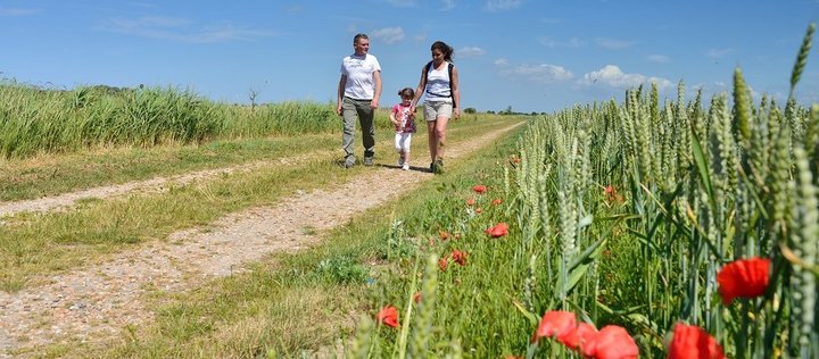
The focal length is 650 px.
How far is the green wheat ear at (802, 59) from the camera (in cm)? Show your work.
Edges: (813, 22), (788, 97)
Actual size: about 11.0 cm
Size in the image = sqrt((813 - 788)^2 + (97 - 22)^2) = 79 px
Distance = focal length * actual size / size in the image = 650 * 11.0 / 79 = 90.5 cm
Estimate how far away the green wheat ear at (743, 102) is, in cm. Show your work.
Edges: (740, 67), (744, 147)
Actual size: about 11.6 cm
Size in the image = sqrt((744 - 740)^2 + (147 - 67)^2) = 80 px
Distance = focal length * actual size / size in the image = 650 * 11.6 / 80 = 94.2 cm
